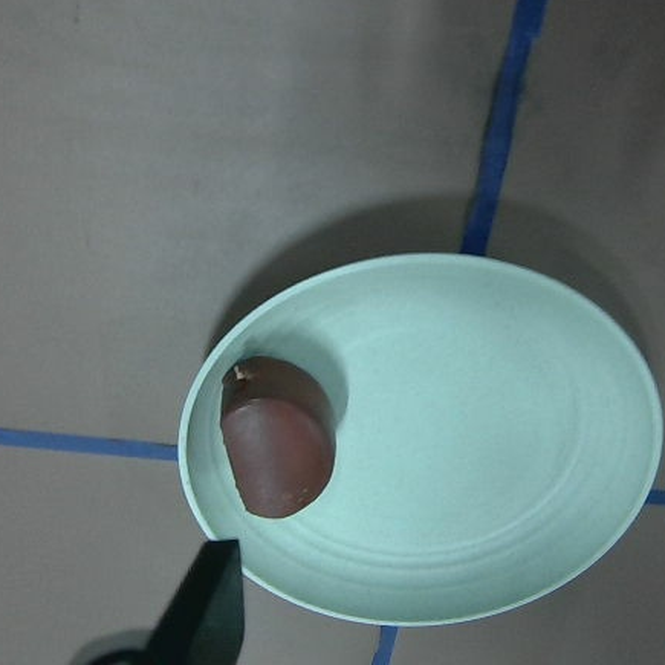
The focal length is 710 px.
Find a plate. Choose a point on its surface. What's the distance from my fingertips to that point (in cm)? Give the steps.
Where the fingertips would meet: at (453, 554), depth ≈ 16.0 cm
Plate: at (494, 401), depth ≈ 30.7 cm
Ahead = object depth − fingertip depth = 30.7 − 16.0 = 14.7 cm
Right of the fingertips ≈ 2.9 cm
Down from the fingertips ≈ -1.3 cm
Distance = √(ahead² + right² + down²) = √(14.7² + 2.9² + (-1.3)²) = 15.0 cm
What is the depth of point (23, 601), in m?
0.362
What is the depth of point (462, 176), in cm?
26.1
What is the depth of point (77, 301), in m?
0.281
